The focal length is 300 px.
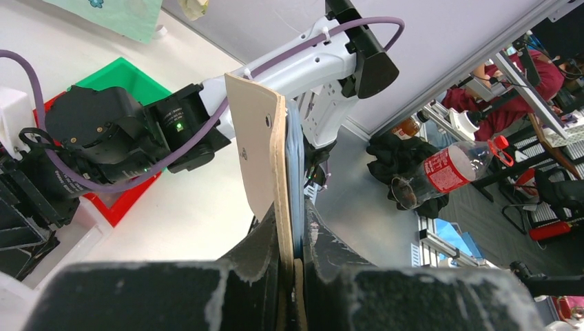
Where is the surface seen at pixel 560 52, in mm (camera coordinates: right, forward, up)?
(721, 807, 310)

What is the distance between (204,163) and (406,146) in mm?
751

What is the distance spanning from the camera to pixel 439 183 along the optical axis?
768mm

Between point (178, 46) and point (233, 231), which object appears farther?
point (178, 46)

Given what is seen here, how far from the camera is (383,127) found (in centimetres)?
97.1

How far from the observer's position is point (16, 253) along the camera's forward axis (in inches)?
14.94

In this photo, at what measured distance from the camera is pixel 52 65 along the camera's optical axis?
0.533 meters

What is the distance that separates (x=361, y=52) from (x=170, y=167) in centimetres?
25.0

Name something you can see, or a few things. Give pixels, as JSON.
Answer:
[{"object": "holder", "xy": [258, 138]}]

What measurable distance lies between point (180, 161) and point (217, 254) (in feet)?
0.858

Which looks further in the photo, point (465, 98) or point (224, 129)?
point (465, 98)

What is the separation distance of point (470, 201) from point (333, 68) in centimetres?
336.9

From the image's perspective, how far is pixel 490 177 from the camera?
3.508 meters

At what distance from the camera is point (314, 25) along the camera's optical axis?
0.339m

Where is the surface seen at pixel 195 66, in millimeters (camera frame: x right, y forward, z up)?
(-246, 725, 244)

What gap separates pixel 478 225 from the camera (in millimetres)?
2987

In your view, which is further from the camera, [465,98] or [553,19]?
[465,98]

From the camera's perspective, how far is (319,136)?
56.7 cm
